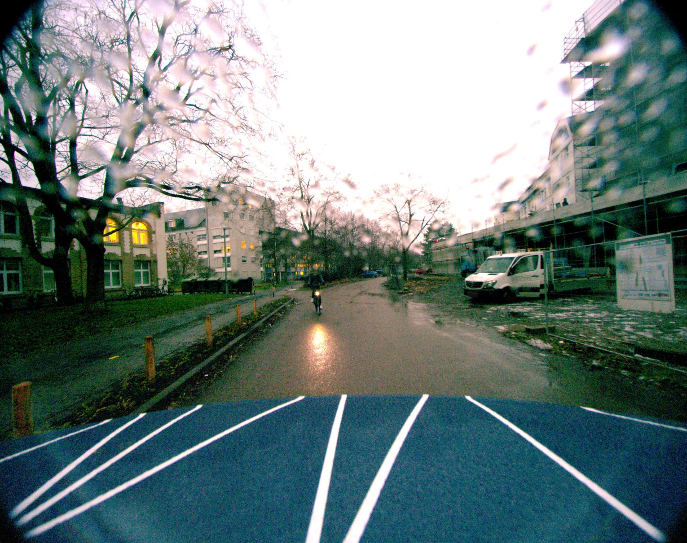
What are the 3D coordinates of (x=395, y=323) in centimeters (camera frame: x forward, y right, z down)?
(796, 169, 162)

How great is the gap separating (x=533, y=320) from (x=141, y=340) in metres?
11.3

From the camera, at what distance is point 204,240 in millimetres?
51689

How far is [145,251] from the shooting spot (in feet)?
70.5

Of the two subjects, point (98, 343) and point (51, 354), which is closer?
point (51, 354)

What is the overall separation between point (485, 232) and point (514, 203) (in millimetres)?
54796

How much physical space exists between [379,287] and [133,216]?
19726mm

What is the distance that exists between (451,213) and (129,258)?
27384 millimetres

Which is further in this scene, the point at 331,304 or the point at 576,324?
the point at 331,304

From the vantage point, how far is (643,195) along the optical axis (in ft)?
46.7

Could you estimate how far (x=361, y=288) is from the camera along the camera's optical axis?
74.7ft

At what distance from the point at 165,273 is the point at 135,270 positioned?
2.15 metres

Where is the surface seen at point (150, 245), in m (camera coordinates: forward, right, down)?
(21.79, -17.58, -2.56)

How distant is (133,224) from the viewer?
21010 mm

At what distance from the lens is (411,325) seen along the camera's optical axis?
7586mm

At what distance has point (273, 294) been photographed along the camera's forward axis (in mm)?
19374

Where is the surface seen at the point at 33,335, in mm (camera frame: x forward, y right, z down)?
(6787, -8760, 1732)

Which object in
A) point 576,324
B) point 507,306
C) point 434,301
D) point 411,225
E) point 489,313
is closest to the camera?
point 576,324

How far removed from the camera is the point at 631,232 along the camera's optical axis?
19.1 meters

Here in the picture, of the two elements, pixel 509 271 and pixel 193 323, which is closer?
pixel 193 323

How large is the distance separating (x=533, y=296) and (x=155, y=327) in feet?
45.5

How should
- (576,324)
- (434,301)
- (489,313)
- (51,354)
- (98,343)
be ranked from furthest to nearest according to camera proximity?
(434,301) > (489,313) > (576,324) > (98,343) > (51,354)

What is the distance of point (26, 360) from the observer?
4887mm
